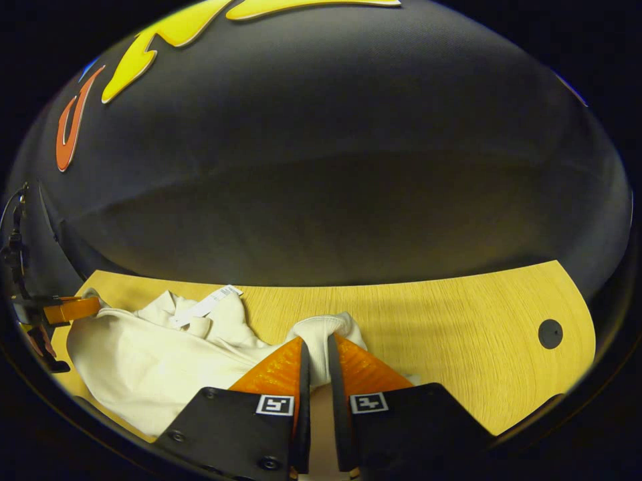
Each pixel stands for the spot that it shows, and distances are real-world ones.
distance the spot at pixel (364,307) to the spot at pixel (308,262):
89 millimetres.
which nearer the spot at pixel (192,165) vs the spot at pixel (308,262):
The spot at pixel (192,165).
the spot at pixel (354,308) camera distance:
236 millimetres.
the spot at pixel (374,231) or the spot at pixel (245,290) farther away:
The spot at pixel (245,290).
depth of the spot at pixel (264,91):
121 millimetres.
